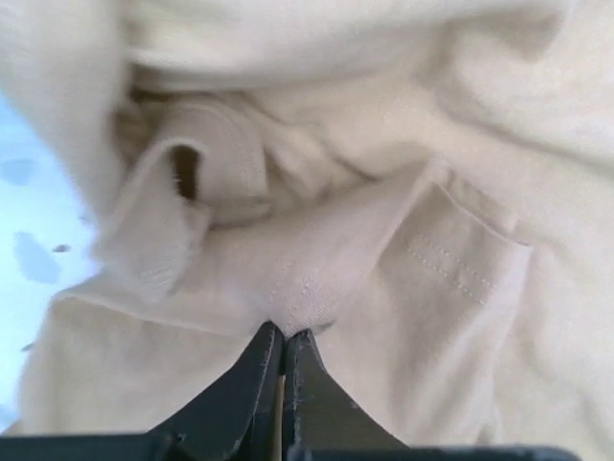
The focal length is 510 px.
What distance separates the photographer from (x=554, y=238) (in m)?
0.197

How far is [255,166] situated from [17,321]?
4.63 inches

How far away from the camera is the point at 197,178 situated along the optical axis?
0.144m

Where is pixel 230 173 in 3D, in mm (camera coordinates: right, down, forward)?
(-22, -16, 148)

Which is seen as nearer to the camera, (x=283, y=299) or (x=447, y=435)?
(x=283, y=299)

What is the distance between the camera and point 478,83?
0.180m

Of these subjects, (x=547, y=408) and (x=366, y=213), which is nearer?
(x=366, y=213)

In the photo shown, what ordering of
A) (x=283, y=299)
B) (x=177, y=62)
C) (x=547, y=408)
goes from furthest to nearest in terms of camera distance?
(x=547, y=408), (x=283, y=299), (x=177, y=62)

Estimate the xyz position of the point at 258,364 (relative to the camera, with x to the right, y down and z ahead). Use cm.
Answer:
(-1.0, 2.9, 10.8)

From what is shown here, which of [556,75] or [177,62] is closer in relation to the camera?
[177,62]

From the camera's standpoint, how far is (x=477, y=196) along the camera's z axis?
18.8 cm

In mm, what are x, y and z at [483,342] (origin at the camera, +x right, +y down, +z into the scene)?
(64, 40, 180)

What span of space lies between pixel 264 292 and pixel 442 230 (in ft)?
0.223

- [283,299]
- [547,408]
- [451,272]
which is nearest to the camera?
[283,299]

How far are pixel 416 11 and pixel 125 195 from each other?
8.3 cm

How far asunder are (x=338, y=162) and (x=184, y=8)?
0.298 feet

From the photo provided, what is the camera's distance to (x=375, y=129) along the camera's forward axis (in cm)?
18.4

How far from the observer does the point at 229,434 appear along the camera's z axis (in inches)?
2.85

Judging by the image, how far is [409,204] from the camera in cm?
17.2

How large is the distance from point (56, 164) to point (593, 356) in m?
0.225

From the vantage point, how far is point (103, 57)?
0.328ft

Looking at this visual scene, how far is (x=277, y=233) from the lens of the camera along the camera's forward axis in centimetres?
16.4

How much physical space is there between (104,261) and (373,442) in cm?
7.8
